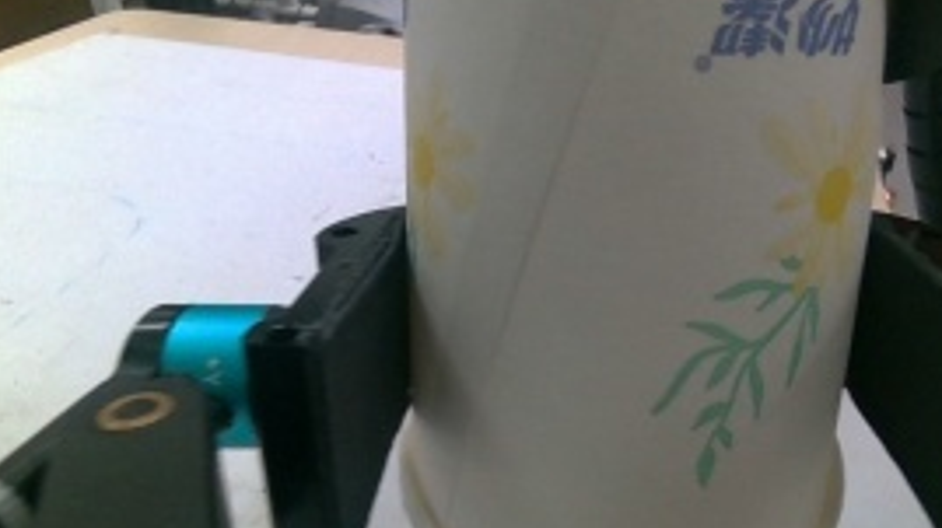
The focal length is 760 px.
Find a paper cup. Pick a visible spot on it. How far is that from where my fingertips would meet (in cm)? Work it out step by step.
Where the fingertips would meet: at (625, 305), depth ≈ 11.4 cm
Paper cup: at (646, 36), depth ≈ 6.6 cm
Ahead = object depth - fingertip depth = 6.6 - 11.4 = -4.8 cm
Right of the fingertips ≈ -0.2 cm
Down from the fingertips ≈ -2.6 cm
Total distance = √(ahead² + right² + down²) = √((-4.8)² + (-0.2)² + (-2.6)²) = 5.5 cm
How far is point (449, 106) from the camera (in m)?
0.076
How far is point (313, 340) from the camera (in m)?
0.073
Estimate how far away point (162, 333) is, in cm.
8.2
